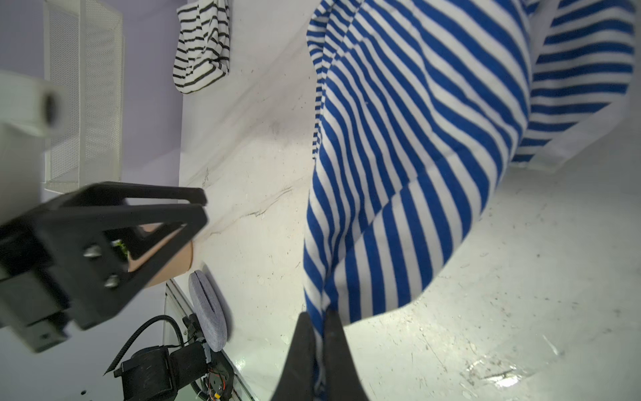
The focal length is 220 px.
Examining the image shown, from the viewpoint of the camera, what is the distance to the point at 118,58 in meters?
0.42

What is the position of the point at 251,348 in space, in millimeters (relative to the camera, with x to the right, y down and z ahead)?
(-106, 234, 365)

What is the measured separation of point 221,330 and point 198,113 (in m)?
0.42

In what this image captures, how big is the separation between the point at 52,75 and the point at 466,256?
2.342ft

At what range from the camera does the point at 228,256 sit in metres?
0.42

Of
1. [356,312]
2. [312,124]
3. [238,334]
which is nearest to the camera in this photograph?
[356,312]

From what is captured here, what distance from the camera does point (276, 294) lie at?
322mm

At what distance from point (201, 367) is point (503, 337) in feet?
1.61

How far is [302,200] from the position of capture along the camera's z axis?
28.6 centimetres

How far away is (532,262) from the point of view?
0.14m

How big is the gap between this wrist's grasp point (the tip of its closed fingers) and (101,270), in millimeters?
132

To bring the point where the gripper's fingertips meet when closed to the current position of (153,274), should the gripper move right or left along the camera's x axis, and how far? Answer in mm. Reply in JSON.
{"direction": "left", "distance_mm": 108}

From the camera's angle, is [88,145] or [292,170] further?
[88,145]

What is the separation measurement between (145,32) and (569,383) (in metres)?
0.84

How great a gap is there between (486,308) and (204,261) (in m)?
0.50

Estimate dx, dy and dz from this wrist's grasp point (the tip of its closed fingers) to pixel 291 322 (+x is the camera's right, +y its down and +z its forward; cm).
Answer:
(-3.3, 11.0, 20.6)

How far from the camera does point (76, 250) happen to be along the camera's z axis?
0.403ft

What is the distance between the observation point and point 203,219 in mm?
165

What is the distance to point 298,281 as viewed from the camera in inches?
11.49

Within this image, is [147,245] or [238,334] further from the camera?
[238,334]

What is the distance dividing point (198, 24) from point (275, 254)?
46.1 cm

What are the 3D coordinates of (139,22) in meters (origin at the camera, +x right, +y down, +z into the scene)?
(-0.420, -0.380, 0.530)

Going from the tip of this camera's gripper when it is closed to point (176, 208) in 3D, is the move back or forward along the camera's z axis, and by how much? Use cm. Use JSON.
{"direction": "forward", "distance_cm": 6.0}

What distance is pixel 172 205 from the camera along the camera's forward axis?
0.15 m

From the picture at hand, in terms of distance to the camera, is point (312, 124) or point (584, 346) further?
point (312, 124)

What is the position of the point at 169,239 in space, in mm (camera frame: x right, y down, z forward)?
(-101, 29, 154)

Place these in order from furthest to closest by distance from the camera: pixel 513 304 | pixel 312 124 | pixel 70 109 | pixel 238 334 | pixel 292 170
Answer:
pixel 70 109
pixel 238 334
pixel 292 170
pixel 312 124
pixel 513 304
